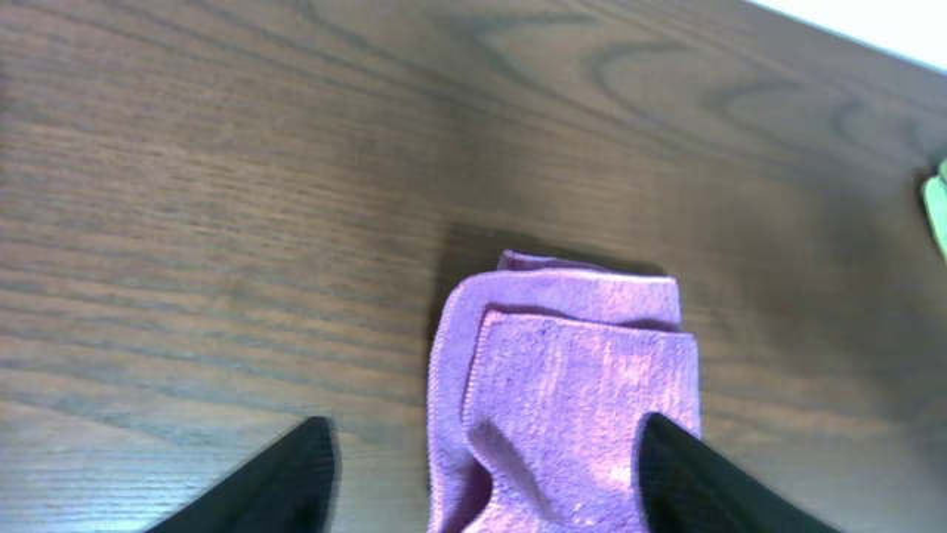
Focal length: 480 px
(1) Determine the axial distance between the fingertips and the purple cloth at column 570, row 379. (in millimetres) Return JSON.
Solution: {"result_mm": 136}
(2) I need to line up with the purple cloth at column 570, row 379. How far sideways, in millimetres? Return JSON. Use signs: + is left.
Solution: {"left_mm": -51}
